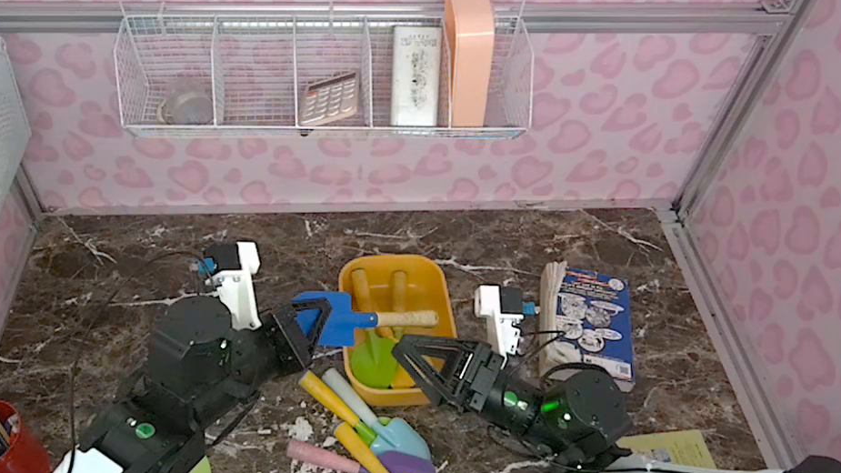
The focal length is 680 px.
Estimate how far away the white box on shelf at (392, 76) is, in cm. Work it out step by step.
Opposite edges: (392, 126), (393, 25)
Physical size: about 13.8 cm
Apparent size = sqrt((393 - 392)^2 + (126 - 25)^2) = 101 px
Distance = focal length * physical size / apparent size = 680 * 13.8 / 101 = 92.9 cm
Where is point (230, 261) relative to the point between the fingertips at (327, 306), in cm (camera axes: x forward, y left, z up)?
-6.2, 9.7, 4.9
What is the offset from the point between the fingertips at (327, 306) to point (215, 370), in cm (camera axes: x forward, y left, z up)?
-16.6, 9.5, -4.4
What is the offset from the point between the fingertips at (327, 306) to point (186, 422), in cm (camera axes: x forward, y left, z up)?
-16.6, 11.9, -8.7
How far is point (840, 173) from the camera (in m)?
0.914
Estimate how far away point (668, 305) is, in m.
1.099
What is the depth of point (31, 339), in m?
1.067
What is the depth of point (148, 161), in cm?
120.3
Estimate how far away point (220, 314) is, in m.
0.571
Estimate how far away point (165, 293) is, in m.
1.122
